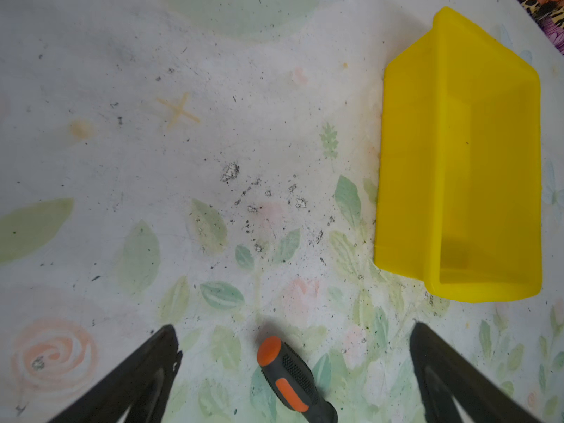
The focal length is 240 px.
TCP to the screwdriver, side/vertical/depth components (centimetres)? left by 0.5 centimetres; down by 10.2 centimetres; forward by 4.6 centimetres
